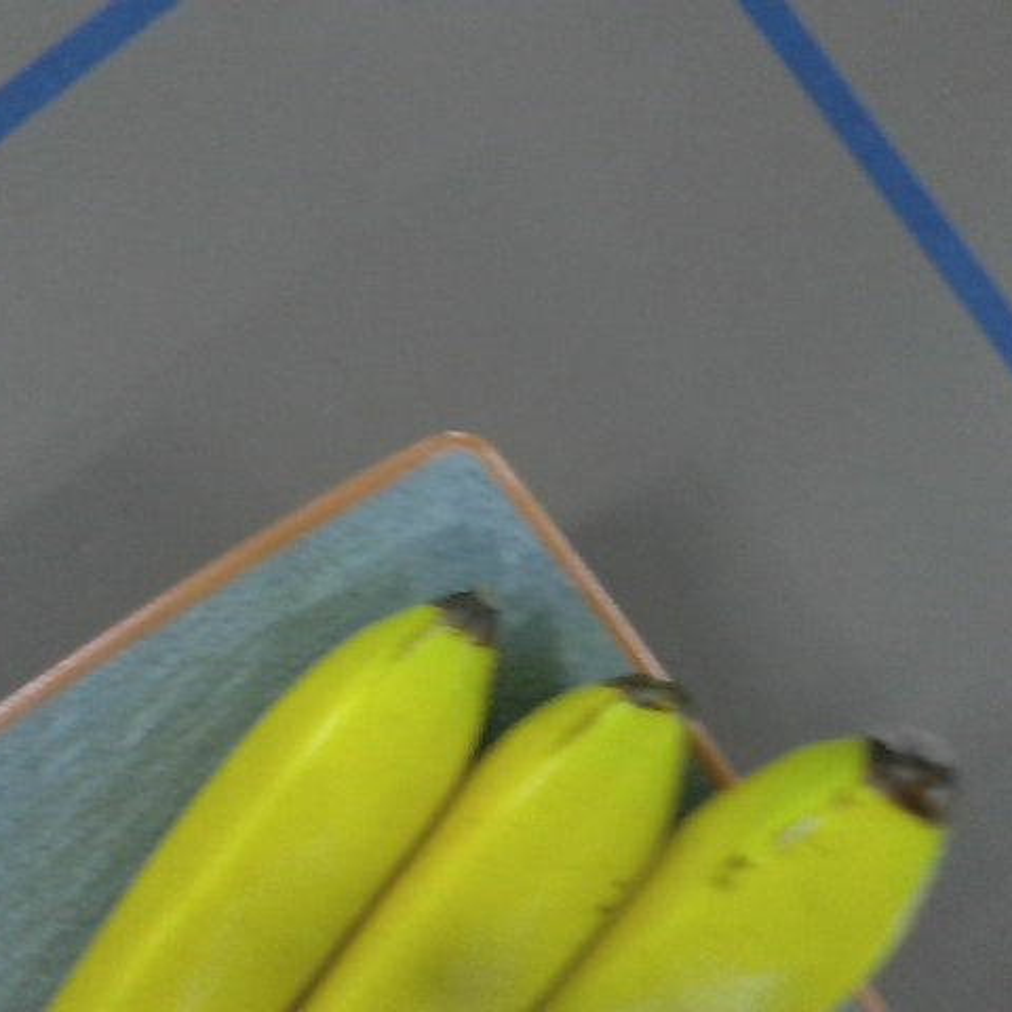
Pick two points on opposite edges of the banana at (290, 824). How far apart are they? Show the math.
Physical size ≈ 3.4 cm
Edge pixels: (219, 769), (377, 891)
Size in the image = √((377 − 219)² + (891 − 769)²) = 200 px
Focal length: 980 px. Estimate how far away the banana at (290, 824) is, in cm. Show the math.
Distance = focal length × physical size ÷ size in the image = 980 × 3.4 ÷ 200 = 16.7 cm
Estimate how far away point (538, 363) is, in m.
0.247
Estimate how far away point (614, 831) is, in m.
0.162
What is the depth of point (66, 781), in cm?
18.8
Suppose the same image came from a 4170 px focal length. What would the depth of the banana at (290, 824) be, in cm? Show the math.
Distance = focal length × physical size ÷ size in the image = 4170 × 3.4 ÷ 200 = 70.9 cm
